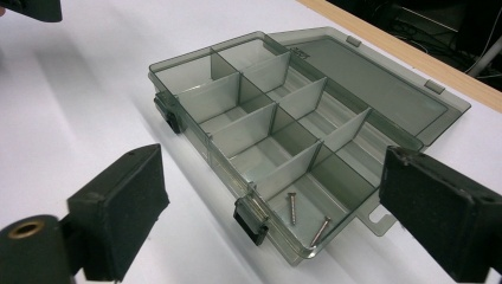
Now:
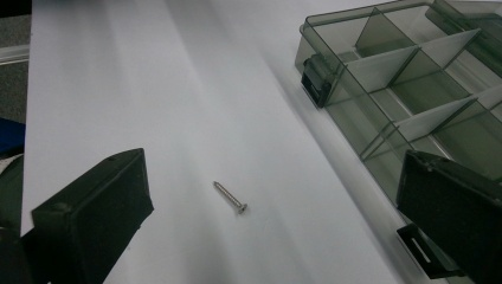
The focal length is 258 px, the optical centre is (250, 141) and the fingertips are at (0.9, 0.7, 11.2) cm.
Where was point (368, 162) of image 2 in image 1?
[215, 169]
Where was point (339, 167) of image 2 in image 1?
[193, 177]
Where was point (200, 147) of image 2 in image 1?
[69, 187]
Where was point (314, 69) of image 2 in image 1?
[160, 104]
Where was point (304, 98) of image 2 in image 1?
[167, 128]
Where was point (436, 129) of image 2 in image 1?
[270, 132]
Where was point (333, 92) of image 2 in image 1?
[180, 120]
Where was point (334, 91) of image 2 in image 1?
[180, 119]
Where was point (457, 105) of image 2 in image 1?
[264, 111]
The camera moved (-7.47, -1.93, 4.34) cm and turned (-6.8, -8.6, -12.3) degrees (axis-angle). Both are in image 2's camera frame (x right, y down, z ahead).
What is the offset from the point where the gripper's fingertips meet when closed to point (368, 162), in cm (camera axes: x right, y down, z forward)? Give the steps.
Match in image 1: (215, 169)
Lens distortion: small
Corrected for the turn = (215, 169) rotated by (6.8, 8.6, 12.3) degrees = (252, 134)
Disparity in x = 252 - 368 = -116 px
Pixels from centre = 252 - 250 = 2 px
Depth = (focal length * move right - pixels from centre * move ahead) / disparity = (258 * (-7.47) - 2 * 4.34) / (-116) = (-1927.26 - 8.68) / (-116) = -1935.94 / (-116) = 16.7 cm
Right of the camera = (x - centre x) * depth / focal length = (368 - 250) * 16.7 / 258 = 7.6 cm
Down from the camera = (y - centre y) * depth / focal length = (162 - 141) * 16.7 / 258 = 1.4 cm
From the fingertips = (right, down, depth) - fingertips = (7.6, 1.4, 16.7) - (0.9, 0.7, 11.2) = (6.7, 0.7, 5.5) cm
Would closing now pinch that exact spot? no
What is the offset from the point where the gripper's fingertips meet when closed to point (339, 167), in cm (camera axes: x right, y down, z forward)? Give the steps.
Match in image 1: (193, 177)
Lens distortion: small
Corrected for the turn = (193, 177) rotated by (6.8, 8.6, 12.3) degrees = (230, 137)
Disparity in x = 230 - 339 = -109 px
Pixels from centre = 230 - 250 = -20 px
Depth = (focal length * move right - pixels from centre * move ahead) / disparity = (258 * (-7.47) - (-20) * 4.34) / (-109) = (-1927.26 - (-86.8)) / (-109) = -1840.46 / (-109) = 16.9 cm
Right of the camera = (x - centre x) * depth / focal length = (339 - 250) * 16.9 / 258 = 5.8 cm
Down from the camera = (y - centre y) * depth / focal length = (167 - 141) * 16.9 / 258 = 1.7 cm
From the fingertips = (right, down, depth) - fingertips = (5.8, 1.7, 16.9) - (0.9, 0.7, 11.2) = (4.9, 1.0, 5.7) cm
Would closing now pinch that exact spot? no
